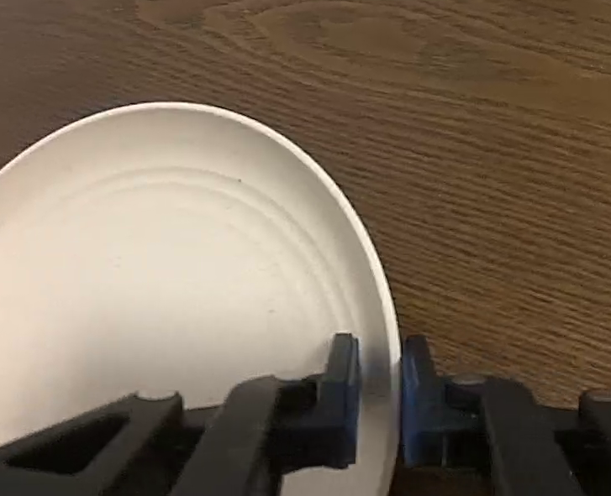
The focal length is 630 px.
Q: What's the distance to the spot at (x=435, y=108) from the camera position in m? Answer in JSON.
A: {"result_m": 0.204}
Q: Is the spot at (x=524, y=329) further back in the scene than the spot at (x=68, y=248)? Answer in JSON.
A: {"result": false}
Q: What depth does the camera see the spot at (x=196, y=338) at in m? Answer in JSON.
A: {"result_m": 0.178}
